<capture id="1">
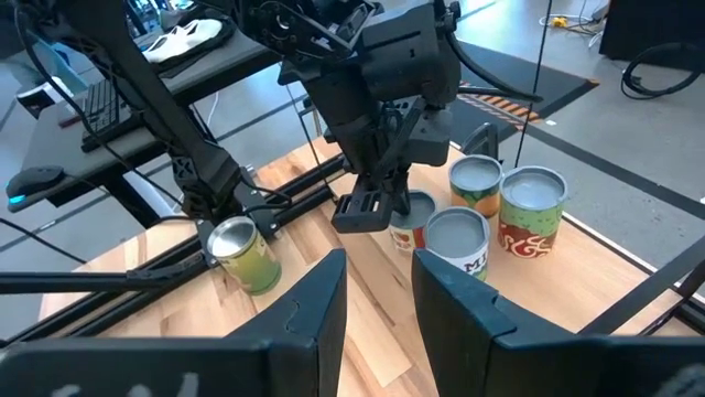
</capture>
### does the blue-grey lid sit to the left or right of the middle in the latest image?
right

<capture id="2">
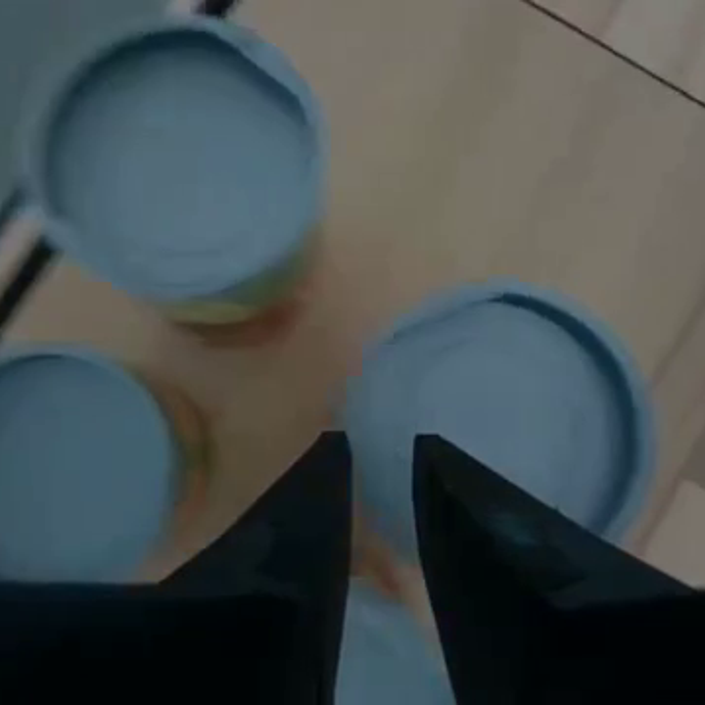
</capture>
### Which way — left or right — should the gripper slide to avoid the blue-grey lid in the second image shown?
right

